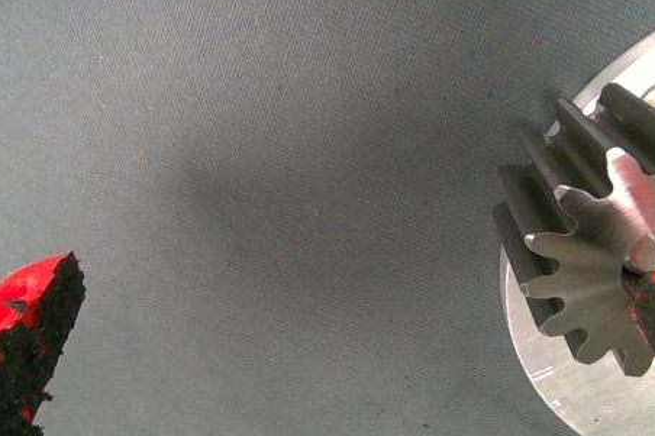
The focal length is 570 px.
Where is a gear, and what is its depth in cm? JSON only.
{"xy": [636, 189], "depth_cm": 9.7}
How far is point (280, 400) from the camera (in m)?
0.17
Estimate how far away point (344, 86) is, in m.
0.13
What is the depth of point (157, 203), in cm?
14.9
